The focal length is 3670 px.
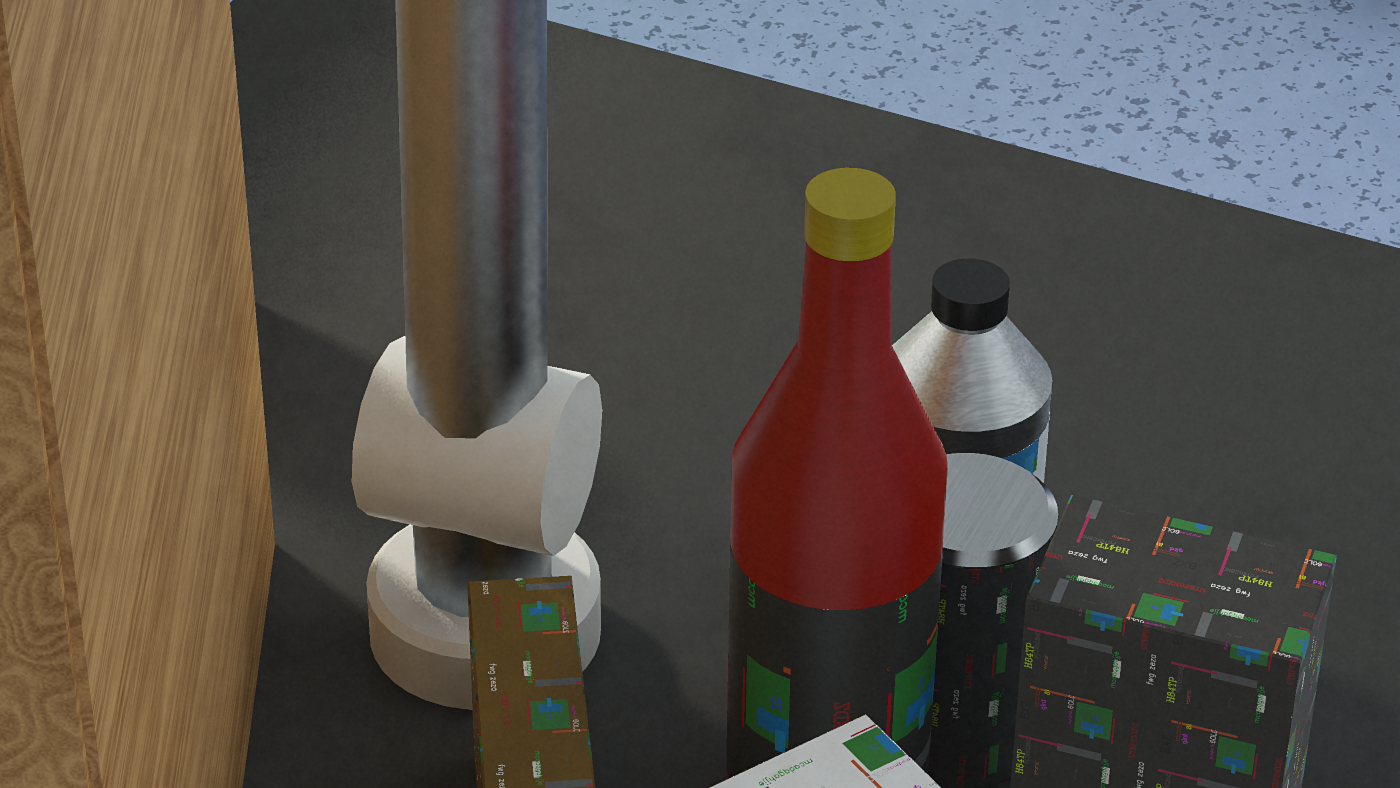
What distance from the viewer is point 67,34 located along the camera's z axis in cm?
100.5

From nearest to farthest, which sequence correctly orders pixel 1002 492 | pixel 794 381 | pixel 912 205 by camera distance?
pixel 794 381, pixel 1002 492, pixel 912 205

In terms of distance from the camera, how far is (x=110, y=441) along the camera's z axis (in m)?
1.085

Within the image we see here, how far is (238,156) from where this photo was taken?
1.405 metres

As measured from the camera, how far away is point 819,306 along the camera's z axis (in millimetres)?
1236

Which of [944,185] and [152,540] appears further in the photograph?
[944,185]

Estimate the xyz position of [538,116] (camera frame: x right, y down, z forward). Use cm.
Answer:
(-5.9, -10.1, 133.2)

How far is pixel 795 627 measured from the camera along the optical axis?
129.3 centimetres

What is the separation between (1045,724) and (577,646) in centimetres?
17.6

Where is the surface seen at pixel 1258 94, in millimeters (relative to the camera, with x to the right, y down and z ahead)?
(479, -257, 3151)

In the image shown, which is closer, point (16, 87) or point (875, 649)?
point (16, 87)

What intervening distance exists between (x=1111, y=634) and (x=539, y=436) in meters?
0.243

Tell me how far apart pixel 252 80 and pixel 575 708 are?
58.5cm

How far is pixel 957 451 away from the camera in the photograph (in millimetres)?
1437

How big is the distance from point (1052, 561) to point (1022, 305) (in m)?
0.394

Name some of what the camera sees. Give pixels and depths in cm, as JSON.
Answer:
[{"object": "bottle", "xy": [836, 508], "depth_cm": 126.0}]

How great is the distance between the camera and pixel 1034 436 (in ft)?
4.754

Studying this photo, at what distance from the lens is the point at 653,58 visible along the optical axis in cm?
183.6
